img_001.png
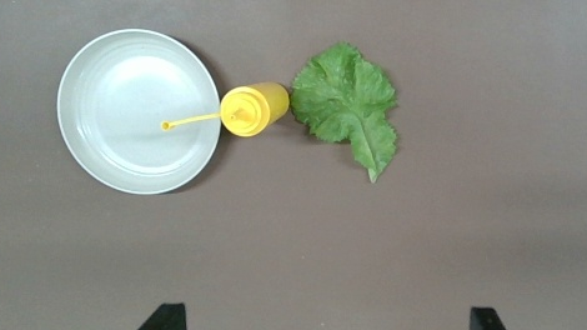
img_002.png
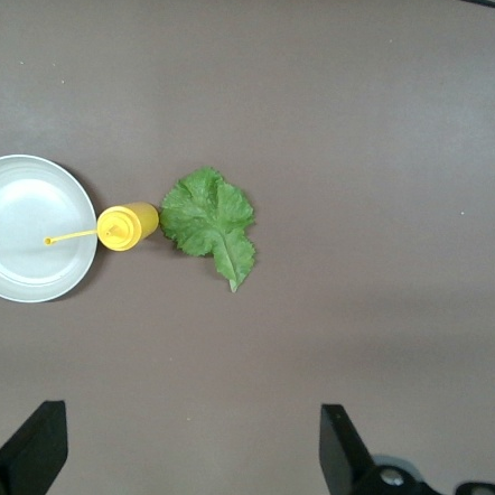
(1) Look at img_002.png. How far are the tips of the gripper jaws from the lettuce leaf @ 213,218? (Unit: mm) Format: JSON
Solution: {"answer_mm": 434}
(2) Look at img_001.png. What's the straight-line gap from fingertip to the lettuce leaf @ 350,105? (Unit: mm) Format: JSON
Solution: {"answer_mm": 433}
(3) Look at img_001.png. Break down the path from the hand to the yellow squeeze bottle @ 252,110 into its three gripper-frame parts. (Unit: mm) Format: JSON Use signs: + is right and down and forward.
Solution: {"right_mm": -89, "down_mm": -55, "forward_mm": 292}
